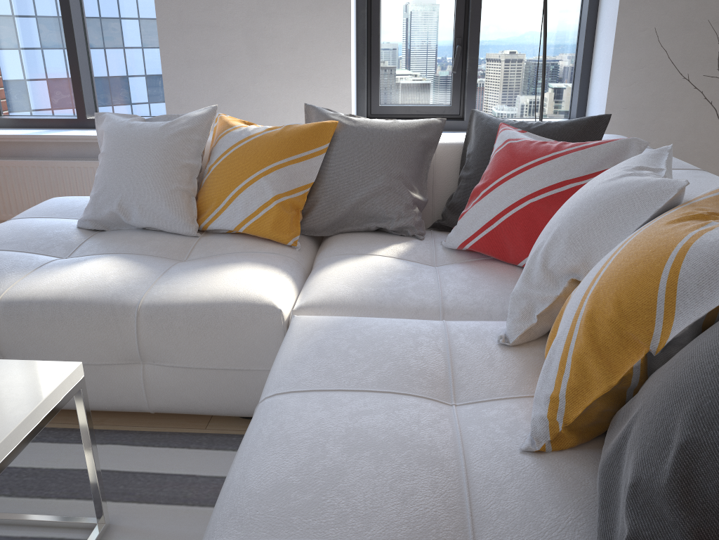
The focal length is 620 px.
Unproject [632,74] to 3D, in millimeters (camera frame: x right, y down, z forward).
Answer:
(1369, -975, 3117)

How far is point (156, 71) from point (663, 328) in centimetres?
349

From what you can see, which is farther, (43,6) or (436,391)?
(43,6)

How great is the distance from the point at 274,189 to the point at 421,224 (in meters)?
0.54

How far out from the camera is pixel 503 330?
1450 mm

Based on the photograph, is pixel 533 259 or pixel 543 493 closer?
pixel 543 493

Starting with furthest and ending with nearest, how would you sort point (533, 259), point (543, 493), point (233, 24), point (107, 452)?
point (233, 24) → point (107, 452) → point (533, 259) → point (543, 493)

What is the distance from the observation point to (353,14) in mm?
3251

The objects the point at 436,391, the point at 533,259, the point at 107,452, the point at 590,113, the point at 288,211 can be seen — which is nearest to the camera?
the point at 436,391

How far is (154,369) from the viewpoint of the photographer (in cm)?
176

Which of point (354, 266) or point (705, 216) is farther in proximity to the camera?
point (354, 266)

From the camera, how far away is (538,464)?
1.02 metres

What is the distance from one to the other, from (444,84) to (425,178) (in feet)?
5.05

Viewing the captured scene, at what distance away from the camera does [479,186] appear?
79.3 inches

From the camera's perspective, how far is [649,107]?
10.4 feet

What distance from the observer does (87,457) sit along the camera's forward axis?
4.56ft

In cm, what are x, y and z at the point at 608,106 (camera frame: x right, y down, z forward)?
(127, -83, 318)

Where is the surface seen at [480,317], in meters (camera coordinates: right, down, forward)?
(0.32, 0.13, 1.66)

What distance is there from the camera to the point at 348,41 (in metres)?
3.16

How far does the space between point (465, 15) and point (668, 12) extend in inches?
40.7

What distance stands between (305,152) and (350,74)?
1.16 m

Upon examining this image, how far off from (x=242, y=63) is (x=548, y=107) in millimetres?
1762

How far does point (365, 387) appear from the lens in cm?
127
